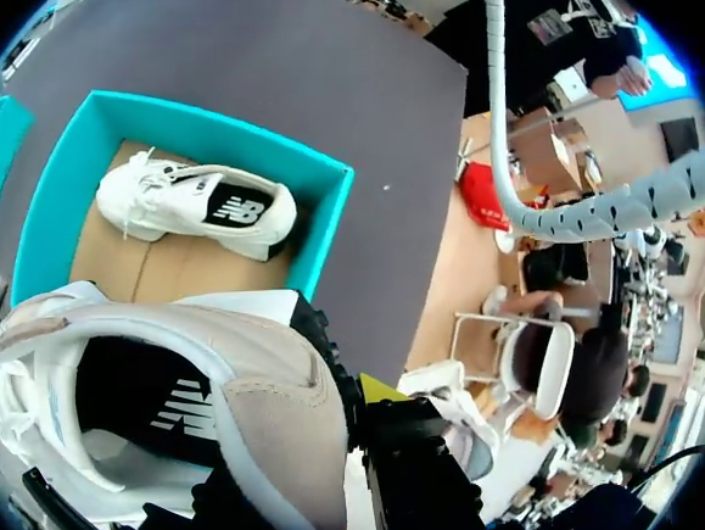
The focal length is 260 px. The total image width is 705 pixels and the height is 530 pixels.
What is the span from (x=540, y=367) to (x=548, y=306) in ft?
1.12

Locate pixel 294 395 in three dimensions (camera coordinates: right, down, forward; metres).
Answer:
(-0.015, 0.035, 0.061)

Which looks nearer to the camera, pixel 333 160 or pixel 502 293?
pixel 333 160

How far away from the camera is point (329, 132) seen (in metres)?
0.39

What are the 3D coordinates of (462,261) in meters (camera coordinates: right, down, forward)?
(0.675, -0.027, 1.489)

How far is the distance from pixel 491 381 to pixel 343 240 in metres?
1.63

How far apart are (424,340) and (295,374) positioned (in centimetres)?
141.0

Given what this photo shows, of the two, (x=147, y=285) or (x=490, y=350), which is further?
(x=490, y=350)

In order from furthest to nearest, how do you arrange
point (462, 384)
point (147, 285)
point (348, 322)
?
point (462, 384), point (348, 322), point (147, 285)

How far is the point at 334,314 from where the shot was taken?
15.06 inches

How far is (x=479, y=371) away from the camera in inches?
60.57

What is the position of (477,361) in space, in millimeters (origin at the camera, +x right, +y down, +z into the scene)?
(870, 645, 1532)

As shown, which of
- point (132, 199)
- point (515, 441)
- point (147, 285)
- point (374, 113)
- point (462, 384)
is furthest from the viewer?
point (515, 441)

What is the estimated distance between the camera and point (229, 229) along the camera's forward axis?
24.6cm

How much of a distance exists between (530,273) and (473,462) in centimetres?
126.5

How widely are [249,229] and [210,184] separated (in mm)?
65

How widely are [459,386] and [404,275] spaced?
0.70 m

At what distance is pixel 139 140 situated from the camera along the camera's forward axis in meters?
0.26

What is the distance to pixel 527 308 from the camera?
1.29m

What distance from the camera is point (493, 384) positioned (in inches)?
57.49

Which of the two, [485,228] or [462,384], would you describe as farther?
[485,228]

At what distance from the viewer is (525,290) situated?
149.8 centimetres

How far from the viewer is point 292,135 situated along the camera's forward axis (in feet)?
1.21
